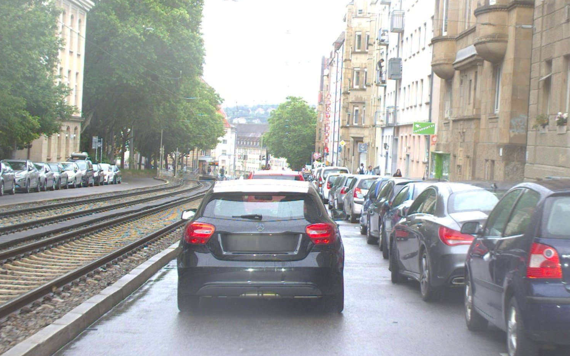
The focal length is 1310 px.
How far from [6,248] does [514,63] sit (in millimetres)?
22075

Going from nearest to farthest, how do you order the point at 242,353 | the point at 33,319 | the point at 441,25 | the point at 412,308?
the point at 242,353 → the point at 33,319 → the point at 412,308 → the point at 441,25

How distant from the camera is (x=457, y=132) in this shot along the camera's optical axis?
5332 cm

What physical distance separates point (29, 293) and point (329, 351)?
5977 millimetres

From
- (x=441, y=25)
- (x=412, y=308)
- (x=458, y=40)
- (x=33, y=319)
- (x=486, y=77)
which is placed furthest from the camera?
(x=441, y=25)

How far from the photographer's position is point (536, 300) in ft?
31.7

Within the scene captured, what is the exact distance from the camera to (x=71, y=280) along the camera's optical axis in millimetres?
17908

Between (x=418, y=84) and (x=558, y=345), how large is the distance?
6235 centimetres

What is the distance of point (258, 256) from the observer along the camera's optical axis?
13200mm

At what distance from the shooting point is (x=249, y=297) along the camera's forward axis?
516 inches

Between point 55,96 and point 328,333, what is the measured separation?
6628cm

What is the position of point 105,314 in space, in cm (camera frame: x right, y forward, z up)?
(-177, 1300, -134)

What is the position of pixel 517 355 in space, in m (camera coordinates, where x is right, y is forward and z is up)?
(1.75, 9.86, -1.33)

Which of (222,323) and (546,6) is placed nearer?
(222,323)

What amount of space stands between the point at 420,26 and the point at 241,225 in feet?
199

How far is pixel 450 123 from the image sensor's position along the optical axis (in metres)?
55.7

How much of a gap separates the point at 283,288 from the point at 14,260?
7.57 metres

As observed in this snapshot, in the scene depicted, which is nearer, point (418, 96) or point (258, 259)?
point (258, 259)

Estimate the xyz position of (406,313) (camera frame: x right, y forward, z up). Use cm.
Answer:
(131, 1410, -145)

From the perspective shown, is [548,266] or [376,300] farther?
[376,300]

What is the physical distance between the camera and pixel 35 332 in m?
12.0

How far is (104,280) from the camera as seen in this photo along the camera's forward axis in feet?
57.1

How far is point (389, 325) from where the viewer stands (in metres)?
12.9
